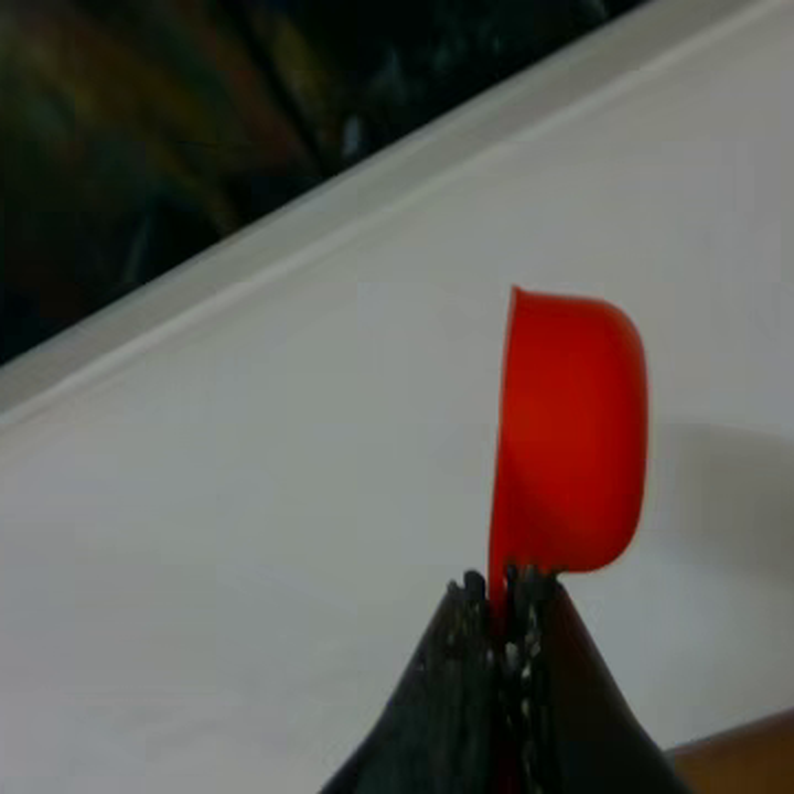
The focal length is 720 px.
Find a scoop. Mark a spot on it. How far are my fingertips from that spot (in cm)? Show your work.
Where the fingertips would meet: at (490, 656), depth ≈ 9.5 cm
Scoop: at (570, 481), depth ≈ 10.4 cm
Forward = object depth − fingertip depth = 10.4 − 9.5 = 0.9 cm
Right of the fingertips ≈ 1.2 cm
Down from the fingertips ≈ -2.2 cm
Straight-line distance = √(forward² + right² + down²) = √(0.9² + 1.2² + (-2.2)²) = 2.7 cm
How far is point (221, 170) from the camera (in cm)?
155.7
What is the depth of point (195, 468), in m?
0.369
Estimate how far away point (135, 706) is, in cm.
43.7
